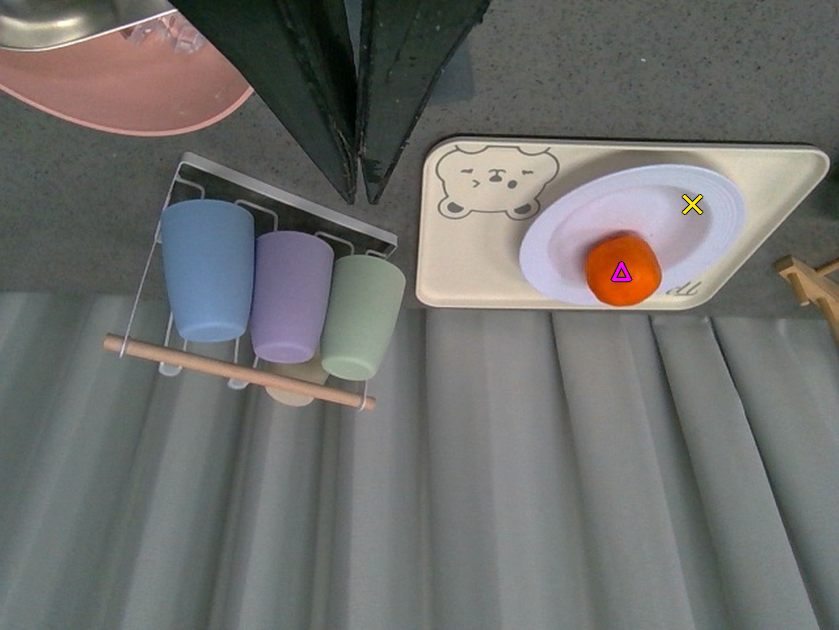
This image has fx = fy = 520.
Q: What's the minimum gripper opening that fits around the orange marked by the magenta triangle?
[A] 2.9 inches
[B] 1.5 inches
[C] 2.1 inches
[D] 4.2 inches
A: A
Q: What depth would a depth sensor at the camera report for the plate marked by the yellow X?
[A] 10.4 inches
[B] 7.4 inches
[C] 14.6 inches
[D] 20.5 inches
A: D
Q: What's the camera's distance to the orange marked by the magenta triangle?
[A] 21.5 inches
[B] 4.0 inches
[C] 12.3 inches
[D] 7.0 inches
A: A
